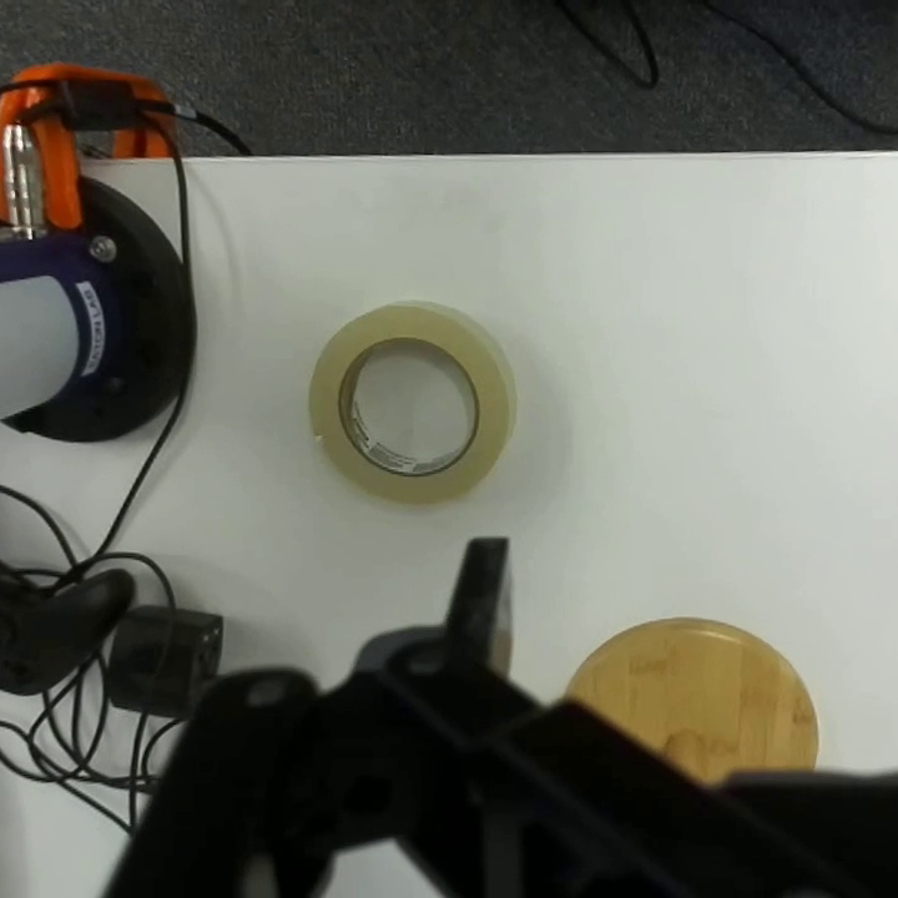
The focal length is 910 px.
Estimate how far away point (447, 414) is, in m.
0.54
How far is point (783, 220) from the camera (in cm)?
48.5
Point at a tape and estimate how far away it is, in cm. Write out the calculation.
Location: (403, 478)
Opposite edges: (309, 403), (514, 403)
Apparent size = 514 - 309 = 205 px
Real size ≈ 11.9 cm
Distance = focal length · real size / apparent size = 910 · 11.9 / 205 = 52.8 cm
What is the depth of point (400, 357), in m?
0.53
